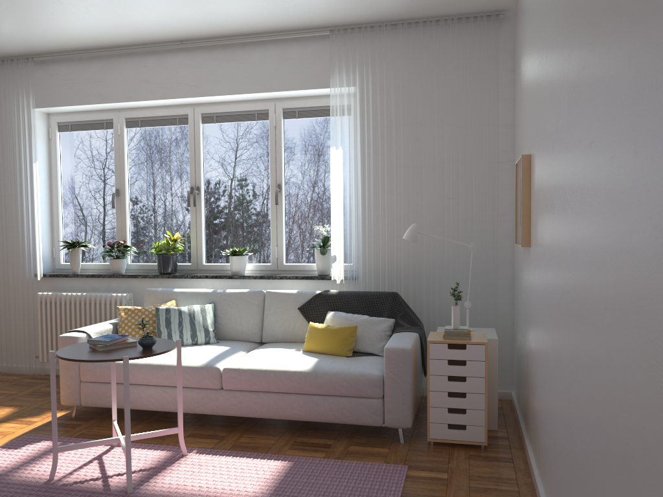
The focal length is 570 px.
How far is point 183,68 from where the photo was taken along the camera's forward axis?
489cm

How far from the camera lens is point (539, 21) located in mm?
2876

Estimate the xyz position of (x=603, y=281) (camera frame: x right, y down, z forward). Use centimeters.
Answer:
(72, 6, 151)

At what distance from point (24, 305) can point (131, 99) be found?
6.99 ft

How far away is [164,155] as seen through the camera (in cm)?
524

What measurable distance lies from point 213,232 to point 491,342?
105 inches

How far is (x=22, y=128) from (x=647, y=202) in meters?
5.39

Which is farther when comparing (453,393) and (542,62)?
(453,393)

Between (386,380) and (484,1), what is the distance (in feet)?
8.93

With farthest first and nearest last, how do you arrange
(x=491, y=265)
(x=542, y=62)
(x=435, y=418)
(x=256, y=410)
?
(x=491, y=265), (x=256, y=410), (x=435, y=418), (x=542, y=62)

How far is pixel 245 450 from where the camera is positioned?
342 centimetres

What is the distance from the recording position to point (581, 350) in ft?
5.91

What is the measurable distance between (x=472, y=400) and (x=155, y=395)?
2051 millimetres

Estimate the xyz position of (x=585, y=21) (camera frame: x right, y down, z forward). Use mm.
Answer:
(773, -721, 1746)

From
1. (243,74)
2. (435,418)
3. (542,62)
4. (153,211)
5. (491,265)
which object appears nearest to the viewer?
(542,62)

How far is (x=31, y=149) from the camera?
5.18 metres

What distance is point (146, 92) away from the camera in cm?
498

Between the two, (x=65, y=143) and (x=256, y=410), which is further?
(x=65, y=143)

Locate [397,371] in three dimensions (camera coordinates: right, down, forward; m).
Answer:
(0.40, 0.67, 3.43)

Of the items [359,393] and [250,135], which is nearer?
[359,393]

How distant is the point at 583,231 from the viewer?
1.78 m

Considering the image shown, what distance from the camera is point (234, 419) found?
3.98m

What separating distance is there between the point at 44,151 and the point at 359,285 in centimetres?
329
